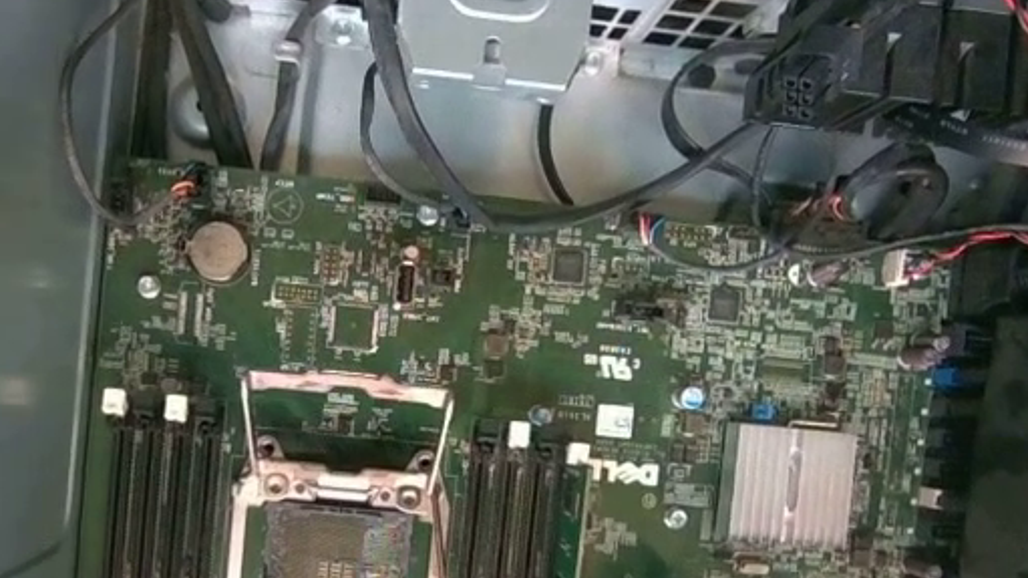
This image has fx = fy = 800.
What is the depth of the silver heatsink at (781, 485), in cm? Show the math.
Physical span ≈ 4.7 cm
Edges: (723, 480), (851, 492)
Apparent span = sqrt((851 - 723)^2 + (492 - 480)^2) = 129 px
Depth = focal length * physical span / apparent span = 800 * 4.7 / 129 = 29.1 cm
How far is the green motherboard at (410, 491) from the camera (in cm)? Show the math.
Physical span ≈ 30.6 cm
Edges: (87, 467), (911, 529)
Apparent span = sqrt((911 - 87)^2 + (529 - 467)^2) = 826 px
Depth = focal length * physical span / apparent span = 800 * 30.6 / 826 = 29.6 cm
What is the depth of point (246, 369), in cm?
28.5
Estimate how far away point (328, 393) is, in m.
0.287
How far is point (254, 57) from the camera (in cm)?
29.8
